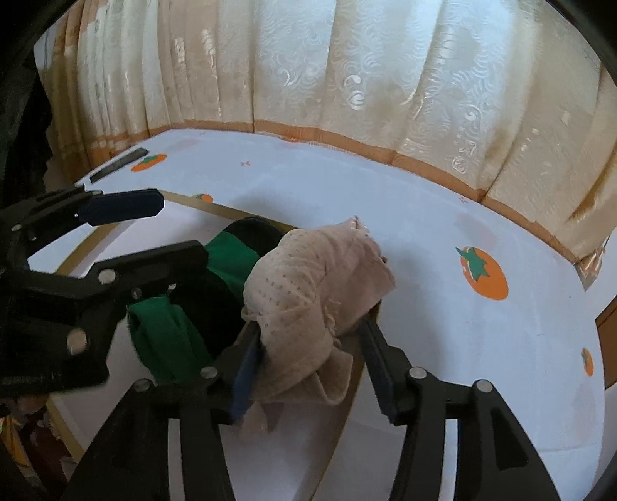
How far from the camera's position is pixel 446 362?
0.155 metres

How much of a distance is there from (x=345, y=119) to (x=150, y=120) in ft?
2.076

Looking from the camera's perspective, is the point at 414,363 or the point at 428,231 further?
the point at 428,231

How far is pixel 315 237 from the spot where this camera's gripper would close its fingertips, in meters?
0.052

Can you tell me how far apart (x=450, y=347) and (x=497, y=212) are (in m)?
0.340

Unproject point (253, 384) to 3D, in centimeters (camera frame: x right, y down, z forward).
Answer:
(-2.8, 5.7, 10.0)

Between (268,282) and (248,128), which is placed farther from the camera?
(248,128)

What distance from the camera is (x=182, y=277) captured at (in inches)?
3.71

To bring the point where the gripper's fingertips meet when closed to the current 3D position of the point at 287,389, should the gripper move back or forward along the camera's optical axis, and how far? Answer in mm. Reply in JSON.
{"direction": "back", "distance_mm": 27}

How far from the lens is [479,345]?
16.4 cm

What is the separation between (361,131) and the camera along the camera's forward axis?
380 mm

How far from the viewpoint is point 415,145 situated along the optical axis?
0.349 m

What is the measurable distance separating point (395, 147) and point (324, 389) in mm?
413

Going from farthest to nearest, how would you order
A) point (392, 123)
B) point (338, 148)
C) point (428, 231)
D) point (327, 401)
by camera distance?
point (338, 148) → point (392, 123) → point (428, 231) → point (327, 401)

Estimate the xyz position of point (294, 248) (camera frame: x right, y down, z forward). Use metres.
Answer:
(-0.010, -0.008, 0.128)

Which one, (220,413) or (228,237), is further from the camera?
(228,237)

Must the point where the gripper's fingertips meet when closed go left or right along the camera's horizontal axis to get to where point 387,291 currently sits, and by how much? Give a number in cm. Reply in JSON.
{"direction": "right", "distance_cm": 4.8}

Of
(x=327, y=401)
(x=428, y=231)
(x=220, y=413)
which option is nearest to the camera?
(x=220, y=413)

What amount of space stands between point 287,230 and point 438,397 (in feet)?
0.564

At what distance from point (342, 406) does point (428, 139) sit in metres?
0.405

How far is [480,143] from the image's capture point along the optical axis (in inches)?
11.00

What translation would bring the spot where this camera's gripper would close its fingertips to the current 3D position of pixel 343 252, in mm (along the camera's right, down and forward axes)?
(17, -43, 10)

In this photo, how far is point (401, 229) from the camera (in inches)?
10.47

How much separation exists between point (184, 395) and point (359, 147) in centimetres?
45.4

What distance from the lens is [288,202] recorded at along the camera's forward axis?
28.5cm

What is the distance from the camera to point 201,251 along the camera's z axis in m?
0.096

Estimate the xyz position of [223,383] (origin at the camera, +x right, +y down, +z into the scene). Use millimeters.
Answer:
(-31, 41, 70)
